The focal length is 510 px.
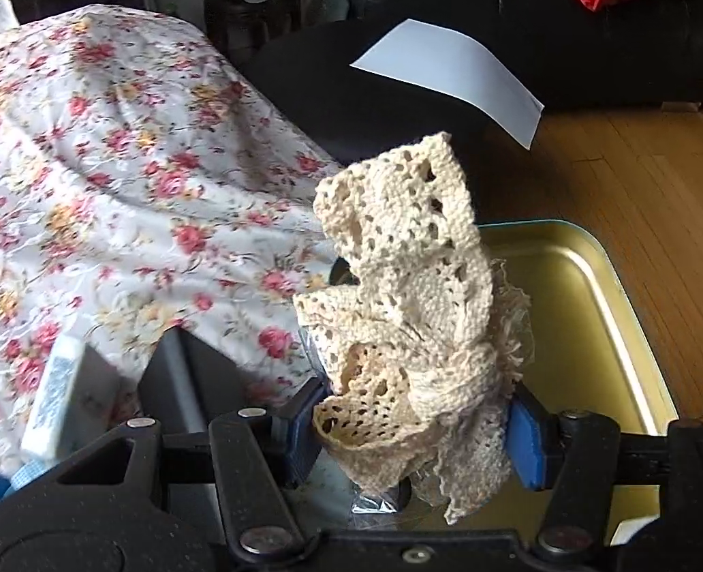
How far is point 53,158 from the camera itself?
390mm

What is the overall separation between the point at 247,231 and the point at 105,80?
0.866 ft

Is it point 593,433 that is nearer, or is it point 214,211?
point 593,433

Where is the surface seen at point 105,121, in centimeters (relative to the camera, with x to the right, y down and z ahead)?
(-23.4, -14.8, 41.7)

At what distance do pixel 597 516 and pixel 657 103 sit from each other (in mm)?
1336

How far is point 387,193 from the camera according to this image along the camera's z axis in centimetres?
10.8

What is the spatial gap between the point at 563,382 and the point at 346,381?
0.23 metres

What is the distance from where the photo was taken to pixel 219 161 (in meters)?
0.41

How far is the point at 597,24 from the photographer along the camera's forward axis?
77.6 cm

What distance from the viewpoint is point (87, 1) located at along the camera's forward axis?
2.056 ft

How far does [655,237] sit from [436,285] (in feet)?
2.96

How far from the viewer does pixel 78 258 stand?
1.074 ft

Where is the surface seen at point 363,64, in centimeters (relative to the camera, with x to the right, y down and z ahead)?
(1.0, -29.5, 63.6)

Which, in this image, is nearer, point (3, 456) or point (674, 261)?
point (3, 456)

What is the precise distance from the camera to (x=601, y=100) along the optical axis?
0.97 meters

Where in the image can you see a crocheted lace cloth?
(408, 305)

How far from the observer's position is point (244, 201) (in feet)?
1.24
